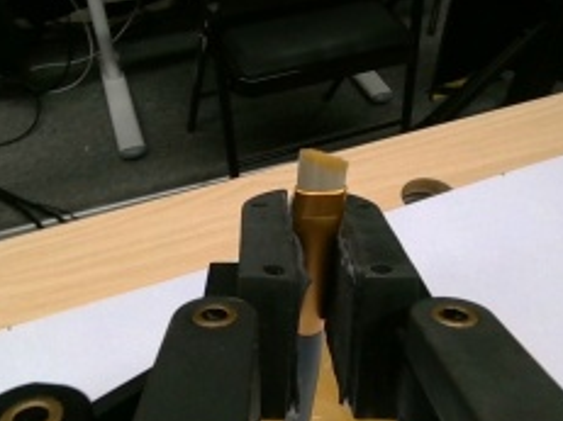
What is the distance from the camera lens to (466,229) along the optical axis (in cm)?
41.0

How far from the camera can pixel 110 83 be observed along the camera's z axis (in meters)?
1.57

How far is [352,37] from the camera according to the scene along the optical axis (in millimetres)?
1048

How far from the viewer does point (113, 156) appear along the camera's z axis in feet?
4.67

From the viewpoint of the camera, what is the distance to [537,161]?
1.646ft

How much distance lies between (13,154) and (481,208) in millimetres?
1344

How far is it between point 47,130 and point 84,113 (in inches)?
4.59

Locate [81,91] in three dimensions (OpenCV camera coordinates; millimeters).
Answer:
(-614, -366, 1624)

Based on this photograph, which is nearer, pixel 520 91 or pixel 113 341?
pixel 113 341

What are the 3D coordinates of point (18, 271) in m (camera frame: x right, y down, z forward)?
(-0.206, 0.048, 0.406)

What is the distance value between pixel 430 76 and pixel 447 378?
66.37 inches

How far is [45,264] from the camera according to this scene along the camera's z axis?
41.1cm

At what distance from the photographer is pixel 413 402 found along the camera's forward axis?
78mm

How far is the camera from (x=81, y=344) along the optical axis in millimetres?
341

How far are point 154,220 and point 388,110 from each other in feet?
4.02

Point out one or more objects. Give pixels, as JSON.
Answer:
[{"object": "brush", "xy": [310, 300]}]

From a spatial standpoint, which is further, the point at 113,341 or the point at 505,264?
the point at 505,264

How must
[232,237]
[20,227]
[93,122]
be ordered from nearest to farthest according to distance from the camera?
[232,237], [20,227], [93,122]
